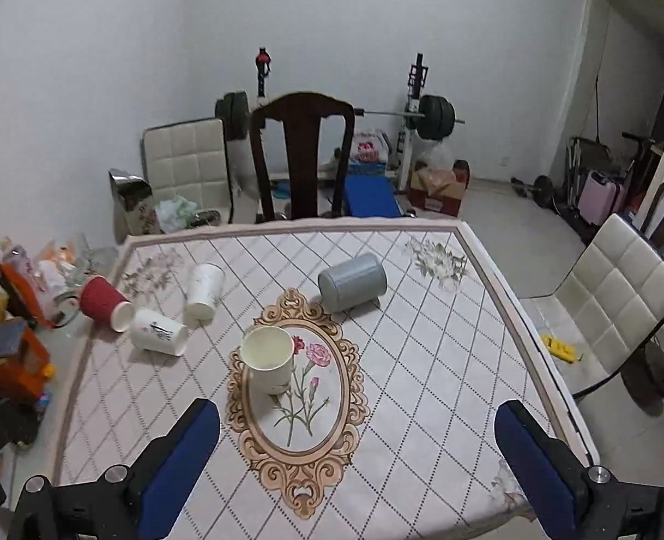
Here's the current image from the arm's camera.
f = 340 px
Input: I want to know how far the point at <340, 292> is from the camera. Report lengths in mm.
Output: 568 millimetres
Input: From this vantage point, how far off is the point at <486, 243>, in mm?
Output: 2112 millimetres
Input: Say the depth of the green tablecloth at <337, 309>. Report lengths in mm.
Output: Not visible
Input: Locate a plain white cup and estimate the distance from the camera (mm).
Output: <204, 292>, 574 millimetres
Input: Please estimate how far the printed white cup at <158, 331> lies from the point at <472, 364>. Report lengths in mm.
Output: 536 millimetres
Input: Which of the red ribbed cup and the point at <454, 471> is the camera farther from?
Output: The red ribbed cup
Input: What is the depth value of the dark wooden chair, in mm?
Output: 1327 millimetres
